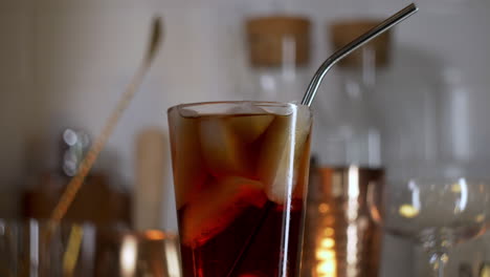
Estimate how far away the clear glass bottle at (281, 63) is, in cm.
170.1
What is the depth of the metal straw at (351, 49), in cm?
80.5
